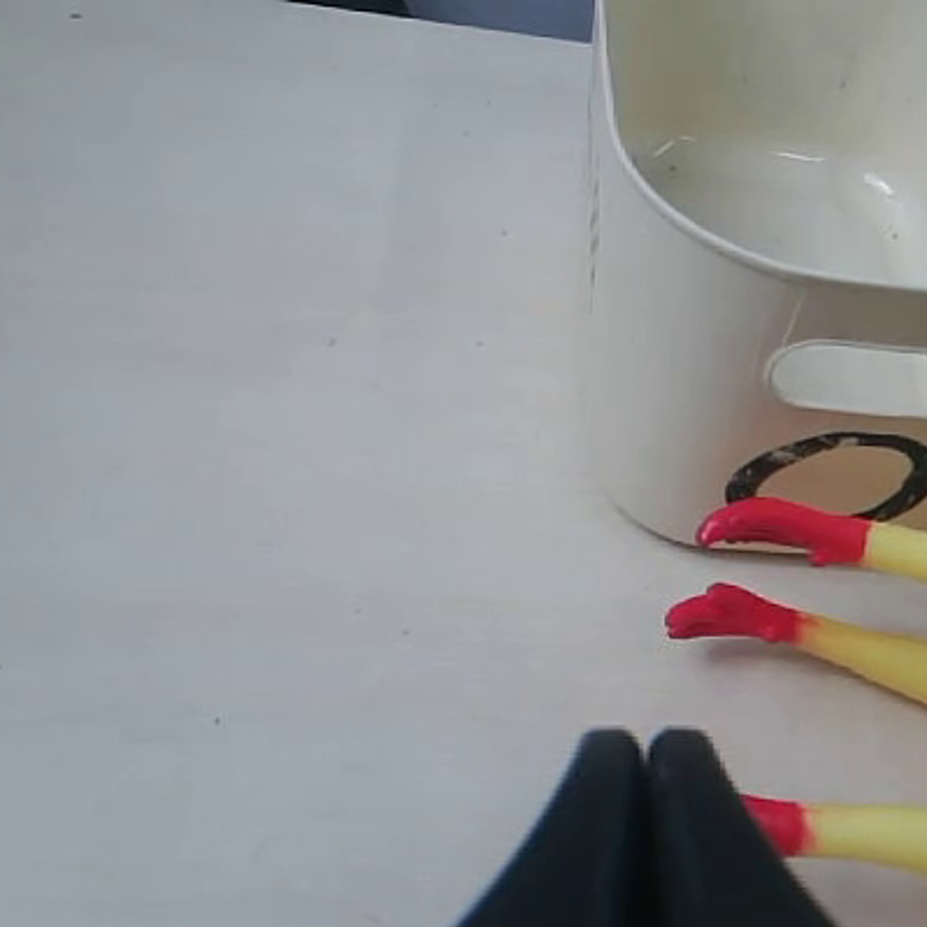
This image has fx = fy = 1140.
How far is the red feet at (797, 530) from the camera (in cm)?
31.7
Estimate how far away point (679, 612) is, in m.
0.355
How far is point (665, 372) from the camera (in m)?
0.326
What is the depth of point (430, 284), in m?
0.455
